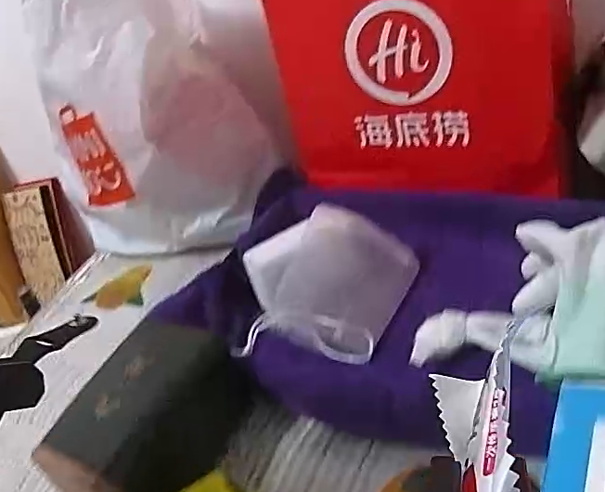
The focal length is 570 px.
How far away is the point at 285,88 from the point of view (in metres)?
0.484

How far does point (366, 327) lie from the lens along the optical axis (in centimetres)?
37.6

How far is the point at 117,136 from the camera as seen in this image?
0.473 metres

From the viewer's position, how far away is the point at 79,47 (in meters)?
0.447

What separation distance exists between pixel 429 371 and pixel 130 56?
13.42 inches

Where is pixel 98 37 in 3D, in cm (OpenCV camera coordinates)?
(-18.1, -17.4, 44.0)

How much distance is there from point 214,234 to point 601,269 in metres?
0.350

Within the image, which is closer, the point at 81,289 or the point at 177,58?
the point at 177,58

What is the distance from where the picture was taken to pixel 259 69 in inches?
24.27

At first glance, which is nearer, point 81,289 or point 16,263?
point 81,289

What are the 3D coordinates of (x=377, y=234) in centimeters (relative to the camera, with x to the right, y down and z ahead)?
(5.4, -0.8, 41.7)

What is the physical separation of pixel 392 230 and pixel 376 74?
129mm

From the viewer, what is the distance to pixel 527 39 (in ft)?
1.183

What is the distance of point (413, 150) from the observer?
0.451 metres

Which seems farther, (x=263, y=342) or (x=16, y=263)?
(x=16, y=263)

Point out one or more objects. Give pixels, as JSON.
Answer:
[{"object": "snack packet", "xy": [485, 439]}]

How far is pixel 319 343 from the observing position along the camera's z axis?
371mm

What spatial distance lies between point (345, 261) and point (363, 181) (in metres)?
0.112
